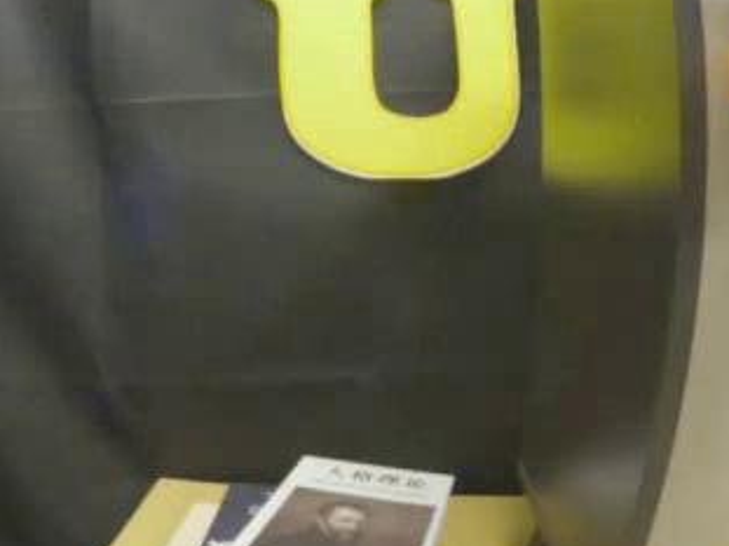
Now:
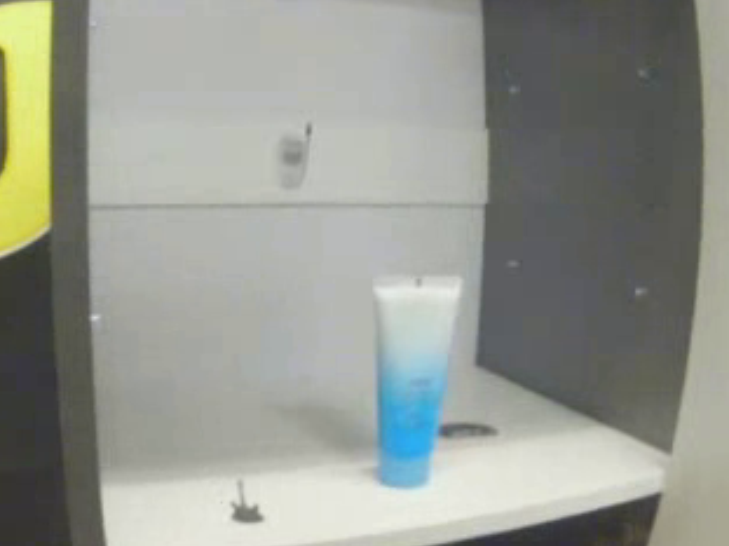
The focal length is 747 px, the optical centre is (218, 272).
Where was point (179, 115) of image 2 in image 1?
hidden
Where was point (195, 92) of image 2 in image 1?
hidden
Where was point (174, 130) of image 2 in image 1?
hidden
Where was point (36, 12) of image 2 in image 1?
out of view
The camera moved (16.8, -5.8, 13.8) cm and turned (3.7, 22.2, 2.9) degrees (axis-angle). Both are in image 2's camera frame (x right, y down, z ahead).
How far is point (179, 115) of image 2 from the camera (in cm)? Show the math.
Same point in image 1: hidden, so can't triangulate
Estimated depth ≈ 60.5 cm
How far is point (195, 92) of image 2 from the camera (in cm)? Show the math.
Same point in image 1: hidden, so can't triangulate
Estimated depth ≈ 60.6 cm
